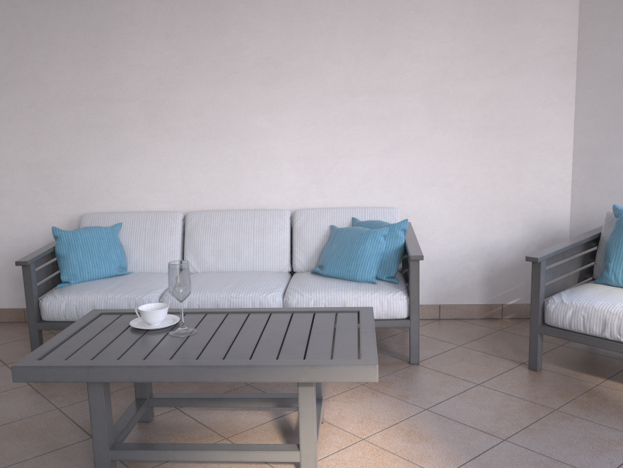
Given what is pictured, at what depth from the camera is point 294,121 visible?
405 centimetres

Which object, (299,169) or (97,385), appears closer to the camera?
(97,385)

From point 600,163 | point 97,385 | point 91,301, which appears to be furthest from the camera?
point 600,163

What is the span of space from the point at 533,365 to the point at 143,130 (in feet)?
8.90

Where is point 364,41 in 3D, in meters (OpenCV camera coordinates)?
(0.32, -1.17, 3.95)

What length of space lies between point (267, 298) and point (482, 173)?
160cm

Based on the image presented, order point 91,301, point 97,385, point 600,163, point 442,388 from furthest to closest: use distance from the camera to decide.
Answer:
point 600,163 > point 91,301 > point 442,388 > point 97,385

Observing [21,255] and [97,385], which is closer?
[97,385]

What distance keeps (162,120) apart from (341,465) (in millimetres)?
2555

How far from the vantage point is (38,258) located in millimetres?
3549

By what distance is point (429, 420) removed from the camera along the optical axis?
2.76 metres

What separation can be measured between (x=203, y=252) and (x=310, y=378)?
1930 mm

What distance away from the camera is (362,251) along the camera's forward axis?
140 inches

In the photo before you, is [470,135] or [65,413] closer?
[65,413]

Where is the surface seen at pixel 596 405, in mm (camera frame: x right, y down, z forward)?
(1272, 762, 2864)

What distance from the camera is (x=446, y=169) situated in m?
4.04

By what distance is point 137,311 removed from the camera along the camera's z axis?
2693 millimetres

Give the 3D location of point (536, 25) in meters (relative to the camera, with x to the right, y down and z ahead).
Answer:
(1.34, -1.24, 3.86)

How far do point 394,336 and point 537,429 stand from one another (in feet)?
4.31

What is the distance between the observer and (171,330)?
258 cm

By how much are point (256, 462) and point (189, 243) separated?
1.80 m

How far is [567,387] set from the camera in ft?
10.0

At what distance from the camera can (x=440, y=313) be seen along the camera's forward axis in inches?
165
